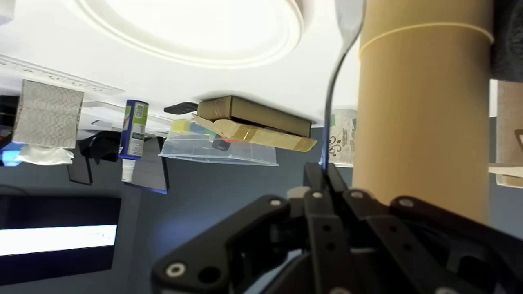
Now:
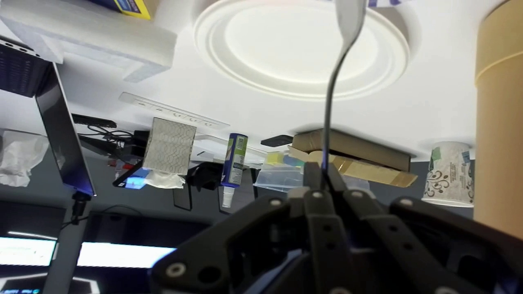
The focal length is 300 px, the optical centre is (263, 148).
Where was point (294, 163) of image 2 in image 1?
[202, 131]
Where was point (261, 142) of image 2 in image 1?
[164, 109]
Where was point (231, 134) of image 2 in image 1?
[128, 101]
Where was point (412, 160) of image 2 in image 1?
[312, 126]
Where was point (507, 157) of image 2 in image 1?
[380, 129]
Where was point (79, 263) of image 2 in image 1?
out of view
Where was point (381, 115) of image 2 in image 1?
[282, 84]
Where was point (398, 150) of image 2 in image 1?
[300, 117]
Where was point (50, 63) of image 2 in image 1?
out of view
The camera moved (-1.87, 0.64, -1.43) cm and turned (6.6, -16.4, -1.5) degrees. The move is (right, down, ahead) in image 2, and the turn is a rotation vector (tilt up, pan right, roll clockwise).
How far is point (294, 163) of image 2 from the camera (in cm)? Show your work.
Match in image 1: (202, 131)
Lens distortion: small
Without the rotation = (202, 131) rotated by (-6.6, 16.4, 1.5) degrees = (289, 165)
Parallax in x = 289 - 294 = -5 px, too small to triangulate
Estimated depth ~ 92.9 cm
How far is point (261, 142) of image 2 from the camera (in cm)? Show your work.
Match in image 1: (164, 109)
Lens distortion: small
Without the rotation = (164, 109) rotated by (-6.6, 16.4, 1.5) degrees = (254, 144)
Parallax in x = 254 - 261 = -7 px, too small to triangulate
Estimated depth ~ 82.4 cm
